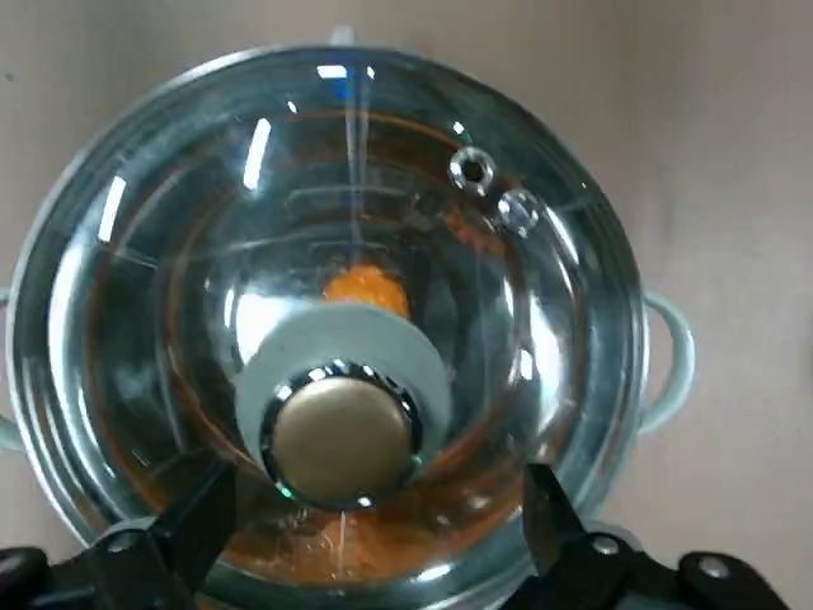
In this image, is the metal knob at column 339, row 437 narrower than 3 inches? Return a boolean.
True

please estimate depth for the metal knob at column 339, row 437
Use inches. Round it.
5

